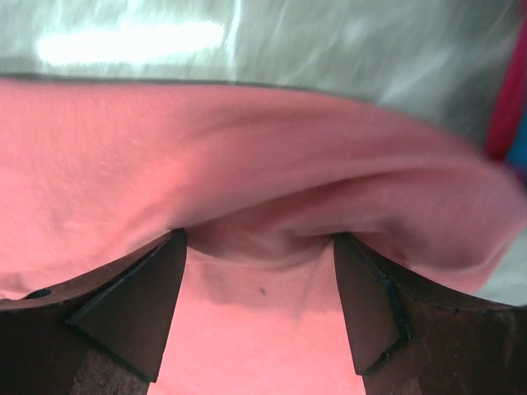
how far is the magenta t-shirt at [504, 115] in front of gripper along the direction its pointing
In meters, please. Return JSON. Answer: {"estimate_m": 0.019}
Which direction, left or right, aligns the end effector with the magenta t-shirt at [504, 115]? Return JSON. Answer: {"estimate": "right"}
